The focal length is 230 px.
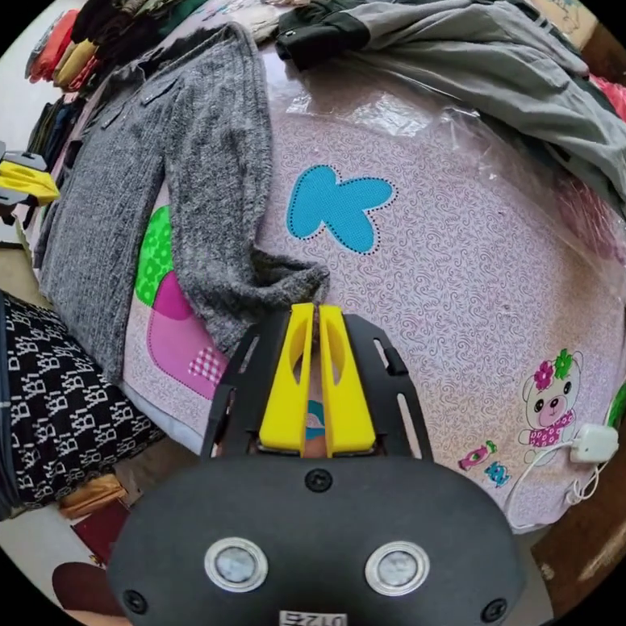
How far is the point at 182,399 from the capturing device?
254 mm

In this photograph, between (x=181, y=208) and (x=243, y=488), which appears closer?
(x=243, y=488)

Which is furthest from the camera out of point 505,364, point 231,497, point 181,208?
point 181,208

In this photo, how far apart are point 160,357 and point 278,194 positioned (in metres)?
0.253

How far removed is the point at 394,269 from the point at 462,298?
71 millimetres

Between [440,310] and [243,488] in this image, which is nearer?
[243,488]

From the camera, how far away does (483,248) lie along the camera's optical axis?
18.0 cm

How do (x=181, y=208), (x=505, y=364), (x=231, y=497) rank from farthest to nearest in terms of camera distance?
1. (x=181, y=208)
2. (x=505, y=364)
3. (x=231, y=497)

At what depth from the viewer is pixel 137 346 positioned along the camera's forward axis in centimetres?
26.8

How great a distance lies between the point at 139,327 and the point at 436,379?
1.203 ft

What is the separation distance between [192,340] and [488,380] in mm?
323

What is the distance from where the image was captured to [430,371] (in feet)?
0.629

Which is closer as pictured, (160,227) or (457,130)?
(457,130)

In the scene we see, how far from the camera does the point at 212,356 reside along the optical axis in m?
0.242

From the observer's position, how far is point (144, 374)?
0.269 meters

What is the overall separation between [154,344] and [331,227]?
26.6cm

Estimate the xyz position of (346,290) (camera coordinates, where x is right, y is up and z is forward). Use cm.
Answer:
(3.1, 2.1, 21.0)

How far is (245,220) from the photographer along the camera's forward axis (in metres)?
0.223

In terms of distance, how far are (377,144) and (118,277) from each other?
390 mm

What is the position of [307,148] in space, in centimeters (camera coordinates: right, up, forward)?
(-0.6, 18.7, 22.1)

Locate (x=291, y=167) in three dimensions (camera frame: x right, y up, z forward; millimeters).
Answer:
(-25, 164, 226)

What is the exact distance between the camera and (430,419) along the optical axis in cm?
18.9

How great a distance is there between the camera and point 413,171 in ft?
0.638
